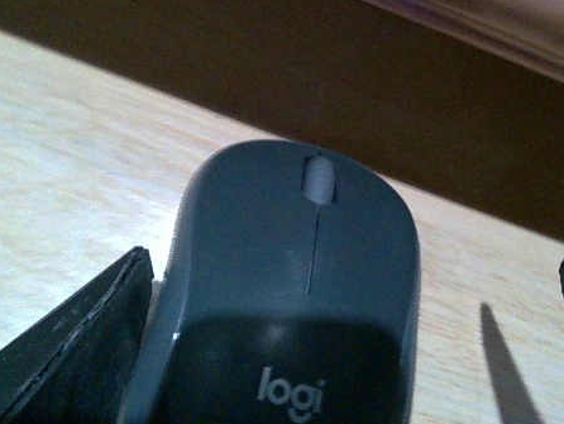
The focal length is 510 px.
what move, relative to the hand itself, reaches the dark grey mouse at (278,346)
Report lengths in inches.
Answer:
Left 0.5 in; down 0.1 in; back 0.7 in
